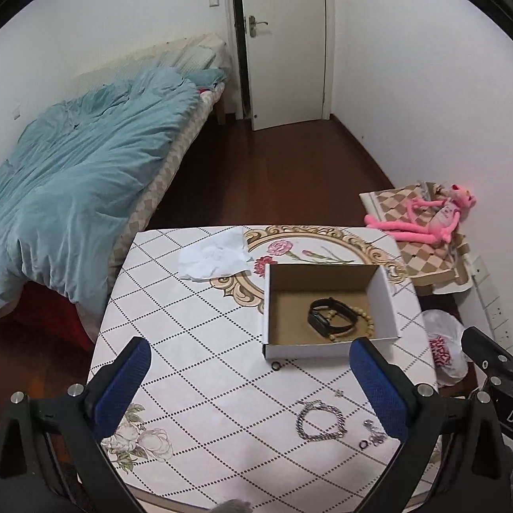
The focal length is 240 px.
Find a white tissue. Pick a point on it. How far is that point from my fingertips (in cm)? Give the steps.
Where the fingertips would meet: at (248, 331), depth ≈ 13.1 cm
White tissue: at (221, 255), depth ≈ 43.9 cm
Forward = object depth − fingertip depth = 43.9 − 13.1 = 30.8 cm
Right of the fingertips ≈ -4.8 cm
Down from the fingertips ≈ -5.8 cm
Total distance = √(forward² + right² + down²) = √(30.8² + (-4.8)² + (-5.8)²) = 31.7 cm
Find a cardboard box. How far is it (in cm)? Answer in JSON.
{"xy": [291, 285], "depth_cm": 38.4}
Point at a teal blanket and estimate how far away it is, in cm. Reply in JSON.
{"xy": [46, 219], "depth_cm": 33.5}
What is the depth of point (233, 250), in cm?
44.6
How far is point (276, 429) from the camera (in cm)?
26.9
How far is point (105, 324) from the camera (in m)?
0.373
